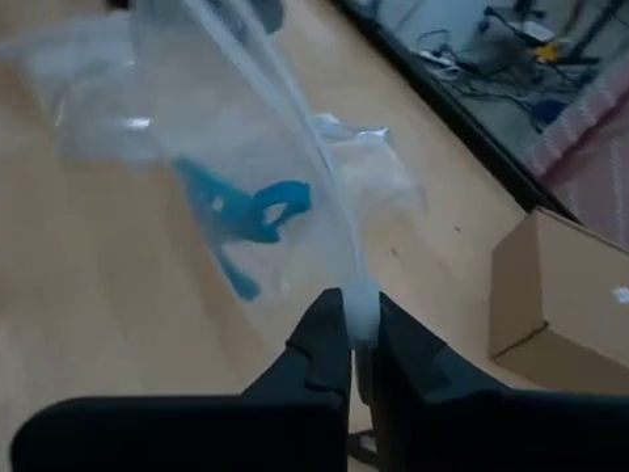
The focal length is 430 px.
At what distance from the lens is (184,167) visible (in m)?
0.288

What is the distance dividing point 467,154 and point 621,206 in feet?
2.087

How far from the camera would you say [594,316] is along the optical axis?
10.00 inches

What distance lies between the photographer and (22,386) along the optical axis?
185 mm

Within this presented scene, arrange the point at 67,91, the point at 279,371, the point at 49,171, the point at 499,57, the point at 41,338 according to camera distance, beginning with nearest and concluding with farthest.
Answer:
the point at 279,371, the point at 41,338, the point at 49,171, the point at 67,91, the point at 499,57

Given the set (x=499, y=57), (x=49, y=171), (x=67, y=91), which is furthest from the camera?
(x=499, y=57)

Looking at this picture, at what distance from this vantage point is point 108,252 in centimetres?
23.5

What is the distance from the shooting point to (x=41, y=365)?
192mm

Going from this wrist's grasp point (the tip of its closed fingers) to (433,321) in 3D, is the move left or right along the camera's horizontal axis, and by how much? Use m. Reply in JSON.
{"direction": "right", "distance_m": 0.068}

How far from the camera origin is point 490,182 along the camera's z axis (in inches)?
15.66

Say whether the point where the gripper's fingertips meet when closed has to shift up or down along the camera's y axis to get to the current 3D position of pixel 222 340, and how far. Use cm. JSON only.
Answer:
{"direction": "down", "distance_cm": 3.7}

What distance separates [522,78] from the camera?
2.301m

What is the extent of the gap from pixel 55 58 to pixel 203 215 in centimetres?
17.4

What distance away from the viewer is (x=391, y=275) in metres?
0.292

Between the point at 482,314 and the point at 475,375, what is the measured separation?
0.253 meters

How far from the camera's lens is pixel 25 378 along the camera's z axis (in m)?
0.187

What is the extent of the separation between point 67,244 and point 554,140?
3.115ft

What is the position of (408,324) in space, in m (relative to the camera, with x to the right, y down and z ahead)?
(0.018, 0.017, 0.084)

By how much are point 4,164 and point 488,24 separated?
2.913m

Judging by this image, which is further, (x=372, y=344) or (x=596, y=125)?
(x=596, y=125)

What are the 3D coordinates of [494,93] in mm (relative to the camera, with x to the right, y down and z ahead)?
(892, -704, 2120)

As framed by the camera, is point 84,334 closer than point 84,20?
Yes

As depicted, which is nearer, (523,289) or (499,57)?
(523,289)

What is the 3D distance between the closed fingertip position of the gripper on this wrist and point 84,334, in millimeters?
158

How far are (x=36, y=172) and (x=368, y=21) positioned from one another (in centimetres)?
38.0

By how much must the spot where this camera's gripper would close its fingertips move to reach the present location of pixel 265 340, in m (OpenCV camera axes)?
(-0.036, 0.038, 0.125)

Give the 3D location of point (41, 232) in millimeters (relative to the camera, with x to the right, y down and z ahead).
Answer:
(-149, -2, 229)
